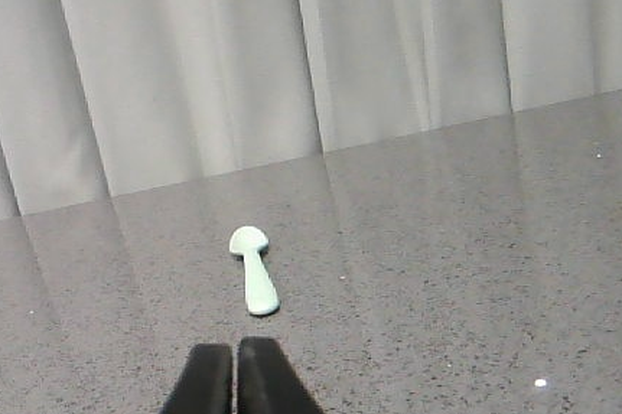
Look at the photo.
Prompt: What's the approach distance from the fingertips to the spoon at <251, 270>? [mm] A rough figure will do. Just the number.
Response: 383

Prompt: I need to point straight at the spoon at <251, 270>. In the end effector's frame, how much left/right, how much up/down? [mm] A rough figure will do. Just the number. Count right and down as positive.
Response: +25, +169

